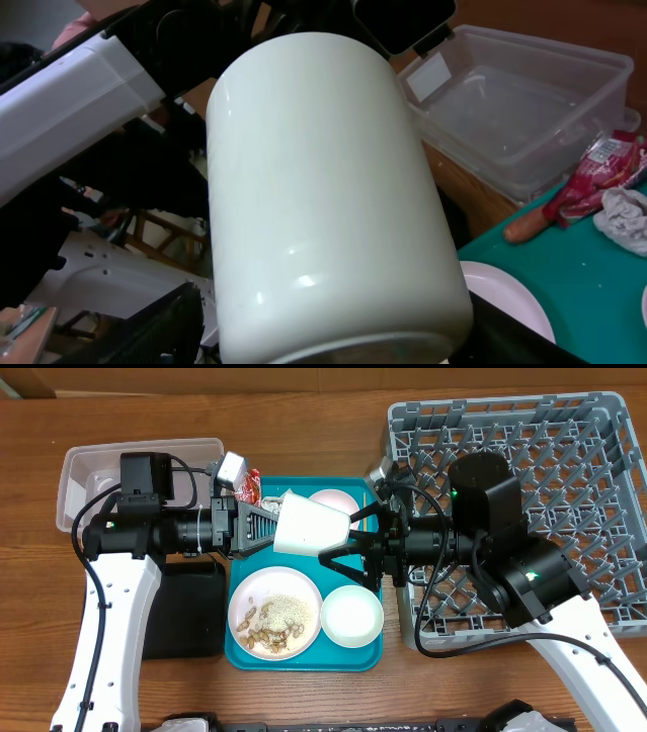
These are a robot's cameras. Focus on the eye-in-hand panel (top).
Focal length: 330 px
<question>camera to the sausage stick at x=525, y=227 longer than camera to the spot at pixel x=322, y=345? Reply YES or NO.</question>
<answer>YES</answer>
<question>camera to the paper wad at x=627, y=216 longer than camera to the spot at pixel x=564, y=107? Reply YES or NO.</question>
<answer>NO</answer>
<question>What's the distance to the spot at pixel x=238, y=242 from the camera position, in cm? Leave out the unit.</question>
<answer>7.4</answer>
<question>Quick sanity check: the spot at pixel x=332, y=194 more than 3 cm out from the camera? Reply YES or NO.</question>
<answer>YES</answer>
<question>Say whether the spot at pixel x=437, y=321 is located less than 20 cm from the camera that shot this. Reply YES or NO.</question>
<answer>YES</answer>
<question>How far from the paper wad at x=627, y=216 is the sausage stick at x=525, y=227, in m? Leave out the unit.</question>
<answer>0.094</answer>
